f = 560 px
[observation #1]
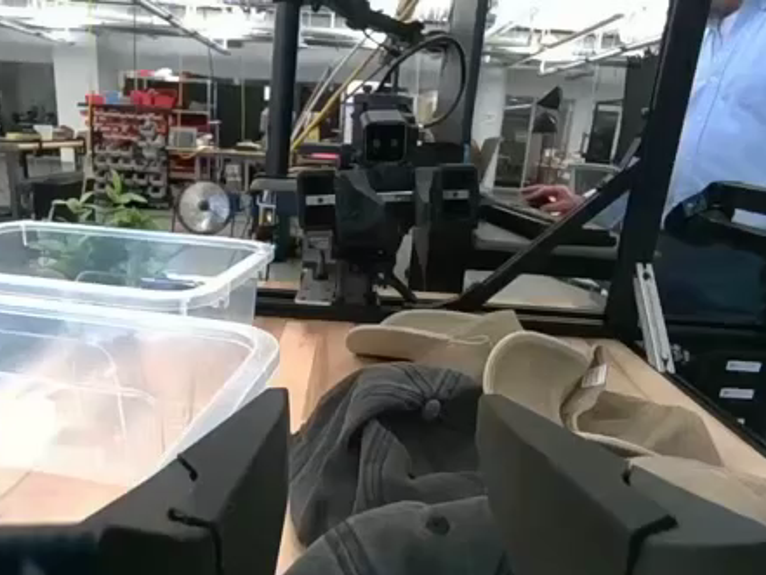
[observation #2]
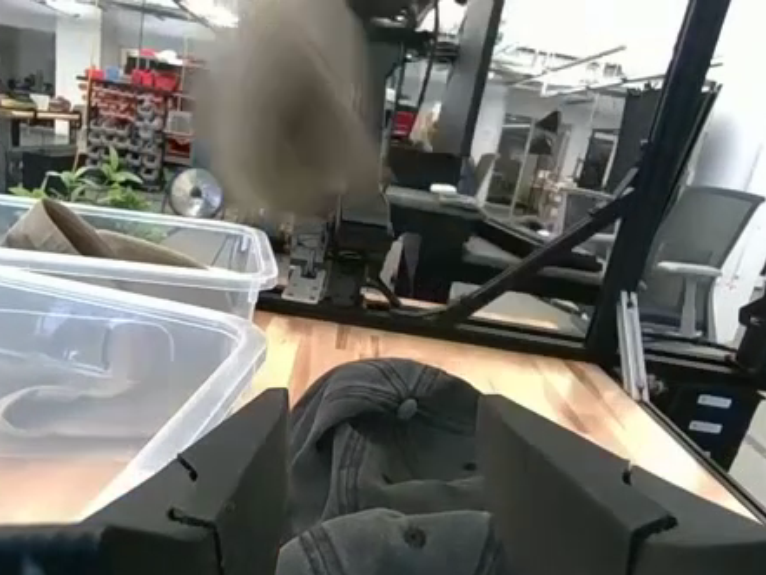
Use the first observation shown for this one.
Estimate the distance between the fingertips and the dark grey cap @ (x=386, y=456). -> From the end effector fingertips to the dark grey cap @ (x=386, y=456) it is 9.8 inches.
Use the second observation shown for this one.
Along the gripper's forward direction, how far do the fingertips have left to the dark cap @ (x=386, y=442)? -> Projected onto the approach axis, the distance from the fingertips to the dark cap @ (x=386, y=442) comes to 9.1 inches.
